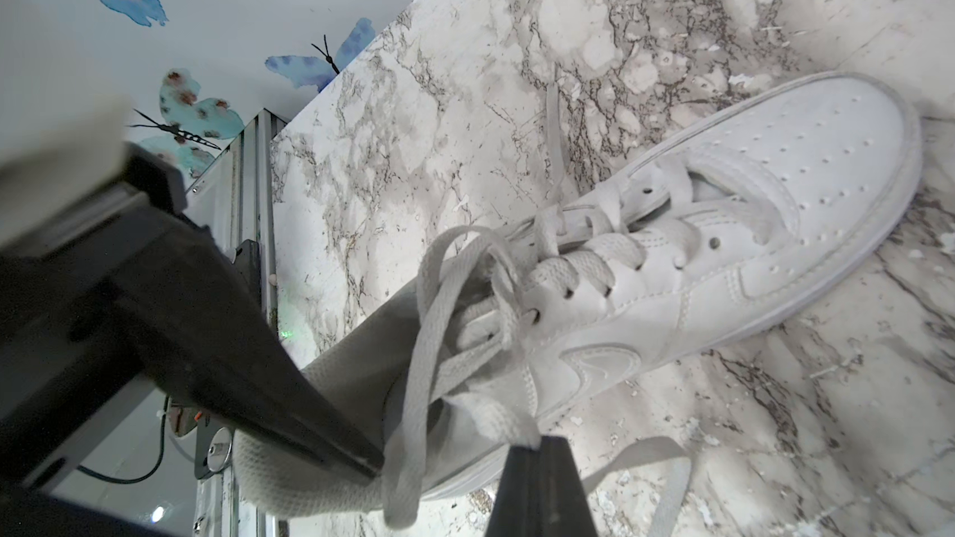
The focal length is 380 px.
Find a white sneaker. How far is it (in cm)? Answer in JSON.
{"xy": [722, 231], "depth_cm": 12.3}
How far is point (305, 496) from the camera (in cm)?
13.1
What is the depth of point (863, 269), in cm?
16.4
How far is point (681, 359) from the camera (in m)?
0.184
